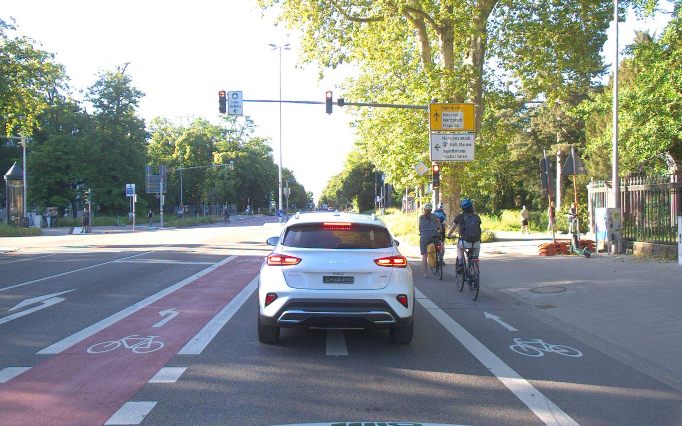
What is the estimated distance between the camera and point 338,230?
21.2 ft

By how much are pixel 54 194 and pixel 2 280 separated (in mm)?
53810

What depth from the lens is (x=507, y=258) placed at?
16700mm

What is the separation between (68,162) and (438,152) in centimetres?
4861

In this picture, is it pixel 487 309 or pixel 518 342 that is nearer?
pixel 518 342

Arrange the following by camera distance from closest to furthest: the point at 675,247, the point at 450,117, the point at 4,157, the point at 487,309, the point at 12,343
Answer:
the point at 12,343
the point at 487,309
the point at 675,247
the point at 450,117
the point at 4,157

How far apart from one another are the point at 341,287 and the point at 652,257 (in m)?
11.0

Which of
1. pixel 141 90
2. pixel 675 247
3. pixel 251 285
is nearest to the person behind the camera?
pixel 251 285

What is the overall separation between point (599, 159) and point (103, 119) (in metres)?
49.1

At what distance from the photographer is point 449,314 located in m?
8.75

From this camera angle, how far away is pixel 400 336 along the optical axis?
655cm

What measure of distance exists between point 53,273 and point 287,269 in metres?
9.98

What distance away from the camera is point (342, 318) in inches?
237

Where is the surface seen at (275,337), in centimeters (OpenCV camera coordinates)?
(-76, 129, 609)

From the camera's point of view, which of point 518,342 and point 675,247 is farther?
point 675,247

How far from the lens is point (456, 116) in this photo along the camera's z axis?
73.4 feet

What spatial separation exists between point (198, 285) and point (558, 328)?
6.93 m

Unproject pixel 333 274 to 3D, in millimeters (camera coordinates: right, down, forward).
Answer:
(-139, 659, 6080)

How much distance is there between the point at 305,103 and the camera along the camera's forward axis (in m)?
22.6

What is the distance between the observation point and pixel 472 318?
27.3 feet

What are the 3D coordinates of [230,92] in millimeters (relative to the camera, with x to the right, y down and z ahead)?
(-4573, -4400, 22543)

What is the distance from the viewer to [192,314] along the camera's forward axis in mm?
8378

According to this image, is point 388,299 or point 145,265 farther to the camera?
point 145,265
